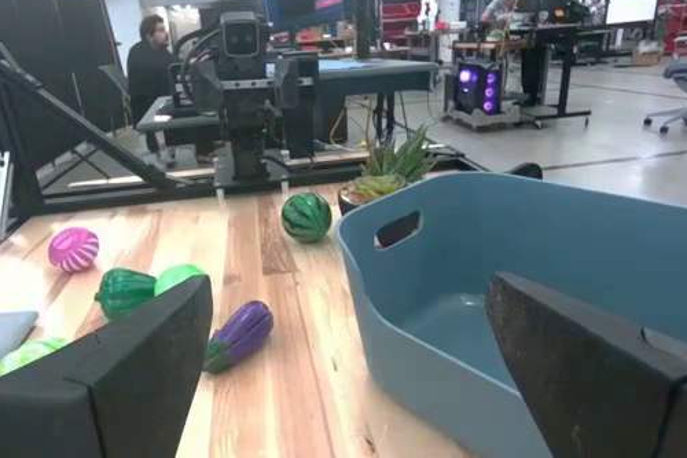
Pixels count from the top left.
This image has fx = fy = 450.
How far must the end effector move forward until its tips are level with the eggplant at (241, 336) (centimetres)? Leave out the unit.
20.2

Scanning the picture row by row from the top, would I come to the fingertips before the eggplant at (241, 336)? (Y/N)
Y

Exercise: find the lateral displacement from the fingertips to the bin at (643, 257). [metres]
right: 0.227

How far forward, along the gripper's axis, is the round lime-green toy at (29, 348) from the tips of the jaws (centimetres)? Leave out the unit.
17.7

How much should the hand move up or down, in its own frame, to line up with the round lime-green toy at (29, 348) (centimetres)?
down: 15.4

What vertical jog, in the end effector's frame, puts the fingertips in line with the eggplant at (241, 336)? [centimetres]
down: 16.0

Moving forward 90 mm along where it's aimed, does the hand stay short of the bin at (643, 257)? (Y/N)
Y

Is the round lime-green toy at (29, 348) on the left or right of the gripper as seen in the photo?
left

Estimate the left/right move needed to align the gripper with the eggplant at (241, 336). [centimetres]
left: 6.4

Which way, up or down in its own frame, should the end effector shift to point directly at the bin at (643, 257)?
down

